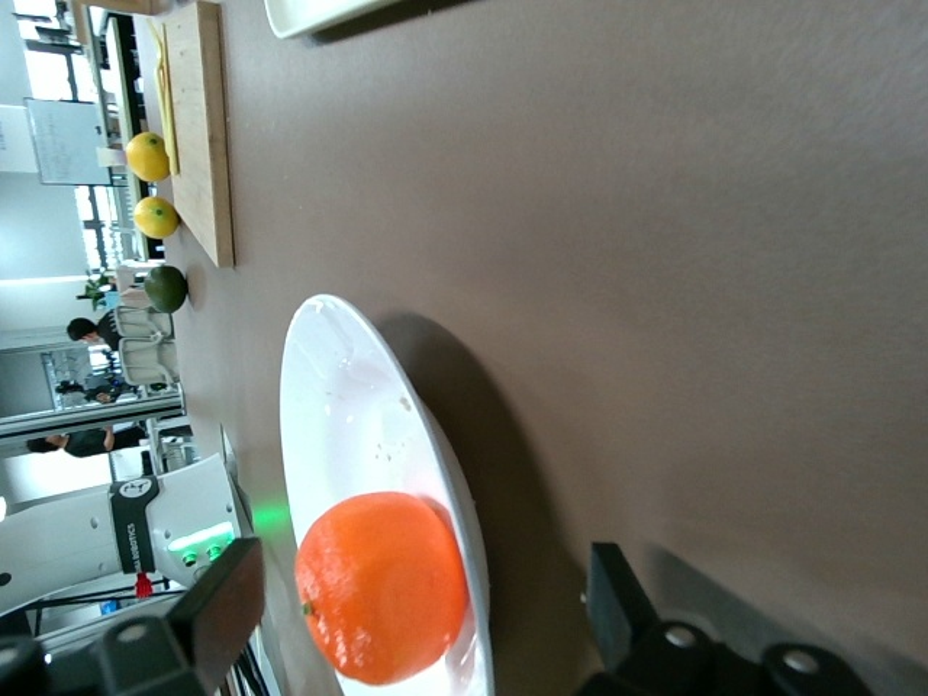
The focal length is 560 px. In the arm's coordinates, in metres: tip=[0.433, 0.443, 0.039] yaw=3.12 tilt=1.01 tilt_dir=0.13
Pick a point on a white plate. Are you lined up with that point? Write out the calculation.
White plate: at (358, 434)
Where the gripper would land if lowered straight down: (463, 542)
Offset right in the image ~ -0.127 m
Offset up in the image ~ -0.012 m (measured parallel to the ground, though from here the point appears above the landing spot)
Image right, in the arm's axes = (cos(yaw), sin(yaw)) = (cos(3.12), sin(3.12)) = (-1.000, 0.022)
Image up, in the arm's axes = (-sin(yaw), cos(yaw)) = (-0.022, -1.000)
Move = offset right * image right + offset up * image up = -0.127 * (-1.000, 0.022) + (-0.012) * (-0.022, -1.000) = (0.127, 0.009) m
Target = tip + move = (0.433, 0.443) + (0.127, 0.009) = (0.560, 0.452) m
Length of the move = sqrt(0.127**2 + 0.009**2) = 0.127 m
Lined up (within 0.02 m)? 0.127 >= 0.02, so no
